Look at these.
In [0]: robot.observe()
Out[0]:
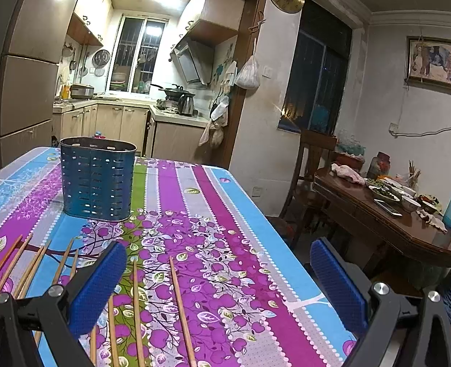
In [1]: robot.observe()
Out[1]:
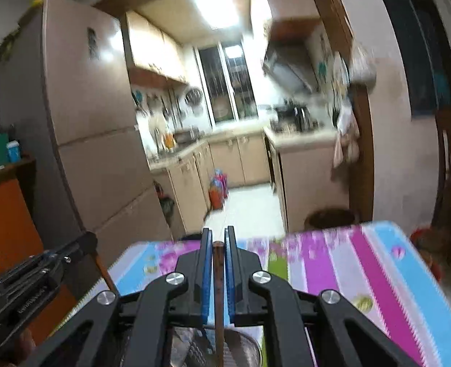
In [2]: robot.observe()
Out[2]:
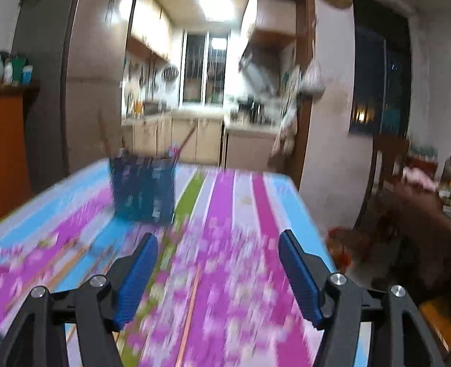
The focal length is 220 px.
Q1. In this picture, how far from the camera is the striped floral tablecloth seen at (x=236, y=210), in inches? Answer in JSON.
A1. {"estimate_in": 22.0}

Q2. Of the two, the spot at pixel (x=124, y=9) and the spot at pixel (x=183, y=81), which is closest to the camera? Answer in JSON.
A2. {"estimate": "spot at pixel (x=124, y=9)"}

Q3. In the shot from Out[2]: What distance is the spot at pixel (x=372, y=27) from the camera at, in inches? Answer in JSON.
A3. {"estimate_in": 50.0}

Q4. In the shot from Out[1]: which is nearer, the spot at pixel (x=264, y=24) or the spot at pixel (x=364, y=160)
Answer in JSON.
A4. {"estimate": "spot at pixel (x=364, y=160)"}

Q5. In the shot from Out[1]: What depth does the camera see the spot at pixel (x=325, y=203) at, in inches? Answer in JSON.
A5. {"estimate_in": 61.5}

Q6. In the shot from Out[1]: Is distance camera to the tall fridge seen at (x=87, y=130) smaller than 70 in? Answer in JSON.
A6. {"estimate": true}

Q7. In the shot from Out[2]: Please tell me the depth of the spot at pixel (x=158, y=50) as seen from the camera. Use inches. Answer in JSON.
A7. {"estimate_in": 97.4}

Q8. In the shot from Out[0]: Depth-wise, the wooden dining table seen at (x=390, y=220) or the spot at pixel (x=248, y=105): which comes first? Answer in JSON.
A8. {"estimate": "wooden dining table seen at (x=390, y=220)"}

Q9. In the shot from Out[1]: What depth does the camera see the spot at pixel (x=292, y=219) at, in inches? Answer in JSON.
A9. {"estimate_in": 64.8}

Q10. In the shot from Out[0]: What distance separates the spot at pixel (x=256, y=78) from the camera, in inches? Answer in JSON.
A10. {"estimate_in": 58.5}

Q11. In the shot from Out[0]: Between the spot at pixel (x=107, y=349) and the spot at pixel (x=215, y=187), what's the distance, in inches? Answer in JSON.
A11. {"estimate_in": 21.4}

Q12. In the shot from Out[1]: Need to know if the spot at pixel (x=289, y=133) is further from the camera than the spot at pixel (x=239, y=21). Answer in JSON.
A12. {"estimate": false}

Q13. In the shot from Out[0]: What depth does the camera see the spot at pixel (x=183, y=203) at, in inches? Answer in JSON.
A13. {"estimate_in": 20.7}

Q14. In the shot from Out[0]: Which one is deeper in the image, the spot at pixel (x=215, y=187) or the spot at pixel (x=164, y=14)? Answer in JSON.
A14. {"estimate": "spot at pixel (x=164, y=14)"}

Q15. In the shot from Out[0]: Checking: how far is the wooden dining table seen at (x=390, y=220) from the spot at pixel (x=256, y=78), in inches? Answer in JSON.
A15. {"estimate_in": 50.4}

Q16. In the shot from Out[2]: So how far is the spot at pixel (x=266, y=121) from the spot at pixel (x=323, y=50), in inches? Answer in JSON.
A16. {"estimate_in": 45.8}

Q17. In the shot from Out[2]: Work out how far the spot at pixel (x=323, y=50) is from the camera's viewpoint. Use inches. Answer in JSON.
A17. {"estimate_in": 51.0}

